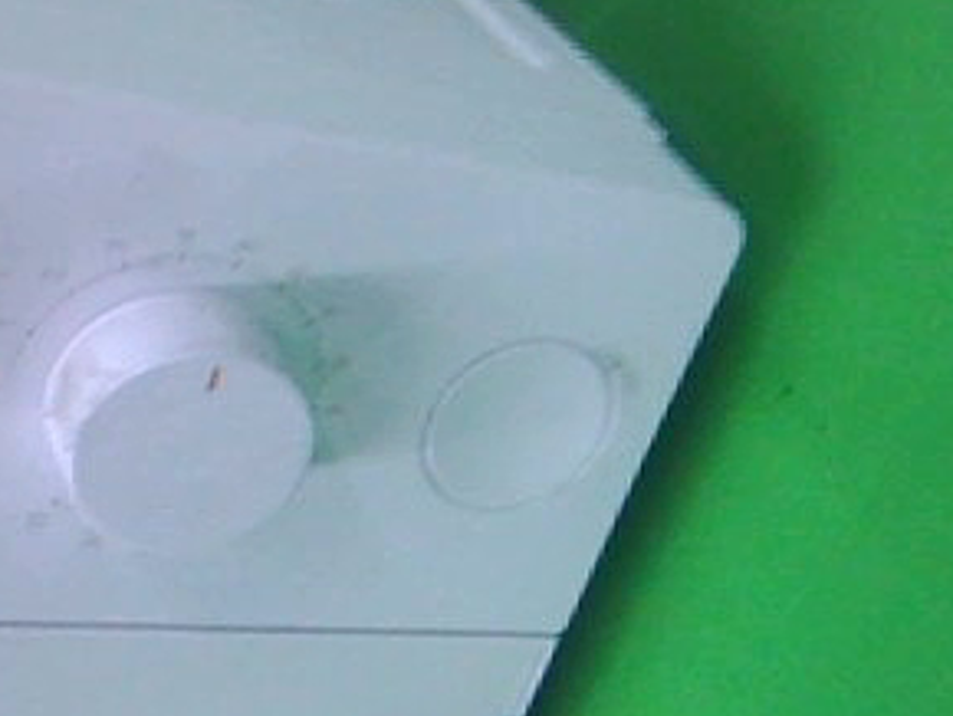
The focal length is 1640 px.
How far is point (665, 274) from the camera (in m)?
0.271
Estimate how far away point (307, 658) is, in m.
0.286
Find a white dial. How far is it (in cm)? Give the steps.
Pixel: (179, 418)
Endpoints: (117, 306), (231, 535)
Apparent size = √((231 - 117)² + (535 - 306)²) = 256 px
Physical size ≈ 3.8 cm
Depth = focal length · physical size / apparent size = 1640 · 3.8 / 256 = 24.3 cm
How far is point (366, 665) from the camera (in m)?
0.292
